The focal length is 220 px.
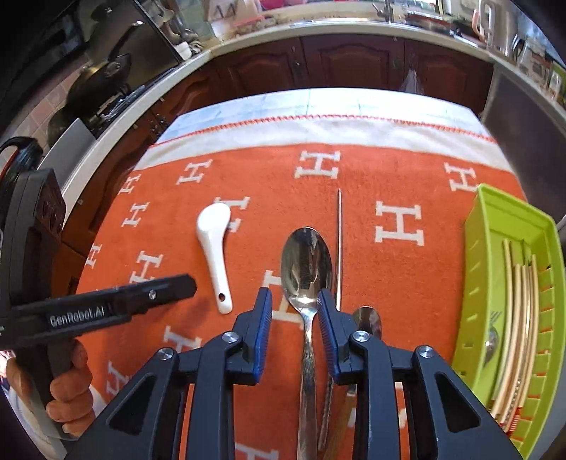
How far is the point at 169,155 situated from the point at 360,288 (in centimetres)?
37.1

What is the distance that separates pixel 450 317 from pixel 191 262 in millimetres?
243

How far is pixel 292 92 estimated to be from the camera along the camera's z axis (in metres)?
0.350

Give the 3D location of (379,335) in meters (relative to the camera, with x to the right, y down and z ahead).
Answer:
(0.062, 0.065, 0.136)

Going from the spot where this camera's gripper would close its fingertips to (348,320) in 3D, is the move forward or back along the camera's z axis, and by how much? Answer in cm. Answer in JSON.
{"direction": "back", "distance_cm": 3.6}

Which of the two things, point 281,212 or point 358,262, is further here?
point 281,212

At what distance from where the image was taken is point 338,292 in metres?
0.161

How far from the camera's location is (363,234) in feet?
0.596

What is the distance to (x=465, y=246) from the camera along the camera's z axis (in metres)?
0.154

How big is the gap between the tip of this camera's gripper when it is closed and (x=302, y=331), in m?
0.040

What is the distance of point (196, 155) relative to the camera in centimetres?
29.7

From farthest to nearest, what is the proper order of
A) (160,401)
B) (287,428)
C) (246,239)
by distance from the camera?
(246,239), (287,428), (160,401)

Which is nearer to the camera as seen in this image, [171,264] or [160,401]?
[160,401]

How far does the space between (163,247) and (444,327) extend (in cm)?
29.2

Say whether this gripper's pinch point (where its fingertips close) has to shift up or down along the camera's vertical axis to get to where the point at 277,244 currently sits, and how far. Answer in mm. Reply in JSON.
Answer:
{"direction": "up", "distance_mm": 35}

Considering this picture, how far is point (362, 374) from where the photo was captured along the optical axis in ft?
0.213

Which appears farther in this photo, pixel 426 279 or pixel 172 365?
pixel 426 279

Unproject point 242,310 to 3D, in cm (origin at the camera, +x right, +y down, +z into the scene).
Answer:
(-4.2, 5.6, 17.1)

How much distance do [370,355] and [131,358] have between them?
24.2 centimetres

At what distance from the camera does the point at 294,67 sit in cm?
61.5

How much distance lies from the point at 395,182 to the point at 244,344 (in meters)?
0.204

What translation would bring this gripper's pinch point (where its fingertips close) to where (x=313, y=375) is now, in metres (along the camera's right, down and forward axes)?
(0.014, 0.059, 0.005)

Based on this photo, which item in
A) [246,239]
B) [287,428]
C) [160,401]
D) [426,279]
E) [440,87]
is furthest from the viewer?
[440,87]

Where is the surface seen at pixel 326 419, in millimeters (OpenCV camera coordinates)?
(24, 126, 115)

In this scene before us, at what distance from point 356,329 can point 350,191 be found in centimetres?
15.0

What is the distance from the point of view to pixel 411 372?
0.209ft

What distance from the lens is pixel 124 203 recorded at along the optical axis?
29.2 centimetres
